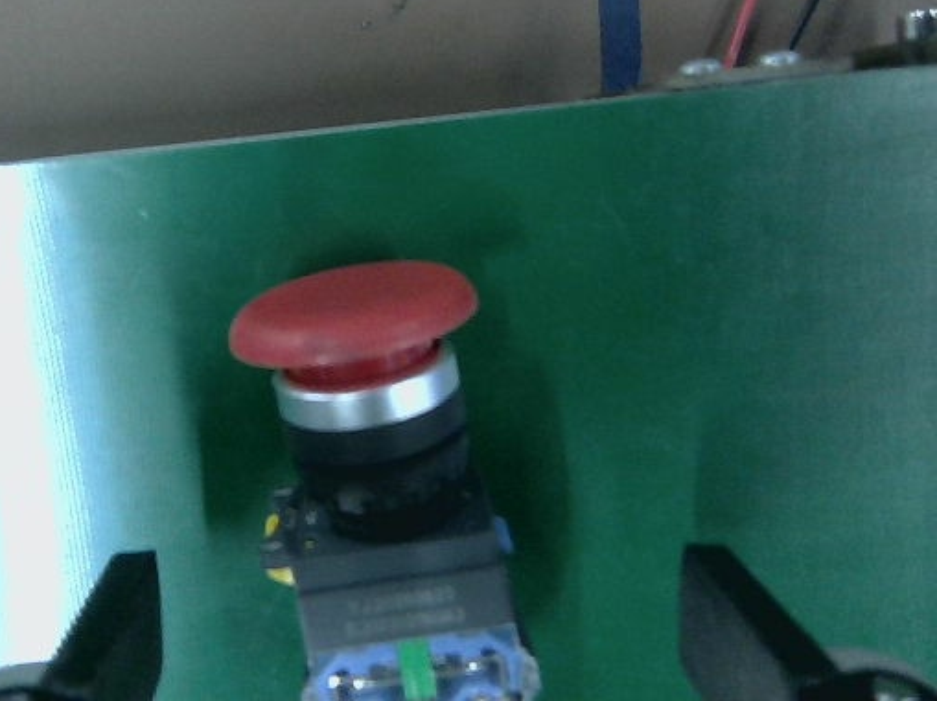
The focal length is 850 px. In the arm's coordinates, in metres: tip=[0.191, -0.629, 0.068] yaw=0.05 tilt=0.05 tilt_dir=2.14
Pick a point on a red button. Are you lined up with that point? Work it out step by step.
Red button: pixel (354, 324)
Where the gripper would land: (416, 573)
Gap right in the image ≈ -0.010 m
Gap up in the image ≈ 0.051 m
Image right, in the arm's axes = (cos(yaw), sin(yaw)) = (cos(0.05), sin(0.05)) = (0.999, 0.050)
Image up, in the arm's axes = (-sin(yaw), cos(yaw)) = (-0.050, 0.999)
Move = gap right · image right + gap up · image up = -0.010 · (0.999, 0.050) + 0.051 · (-0.050, 0.999) = (-0.013, 0.050) m
New position = tip + move = (0.191, -0.629) + (-0.013, 0.050) = (0.178, -0.579) m
Distance to move = √((-0.013)² + 0.050²) = 0.052 m
Lined up (within 0.02 m)? 0.052 ≥ 0.02, so no
